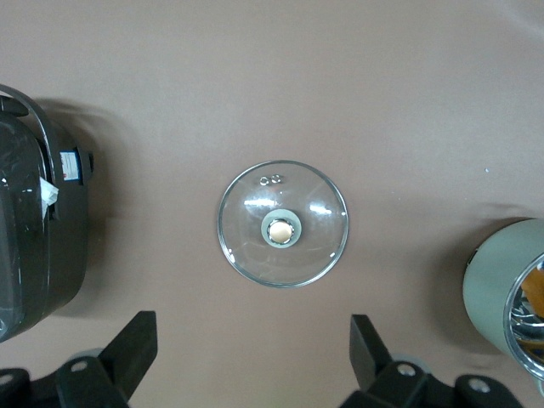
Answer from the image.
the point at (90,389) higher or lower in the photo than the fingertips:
lower
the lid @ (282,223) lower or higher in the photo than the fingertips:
higher
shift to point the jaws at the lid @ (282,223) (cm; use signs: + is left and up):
(-2, 0)
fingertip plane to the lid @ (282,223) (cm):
39
